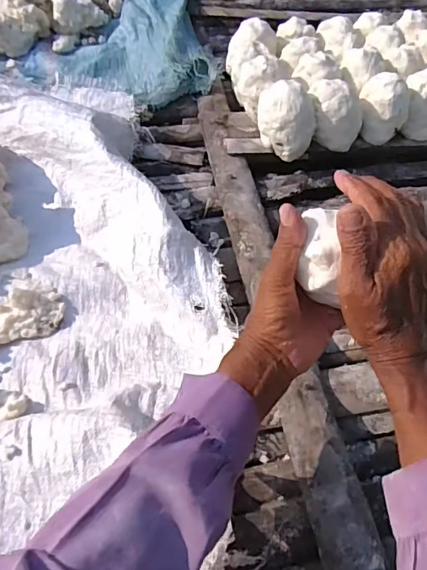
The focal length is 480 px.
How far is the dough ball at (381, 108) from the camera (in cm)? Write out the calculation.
Opposite edges: (384, 71), (384, 144)
Real size: about 11.5 cm
Size in the image = 144 - 71 = 73 px
Depth = focal length * real size / size in the image = 480 * 11.5 / 73 = 75.6 cm
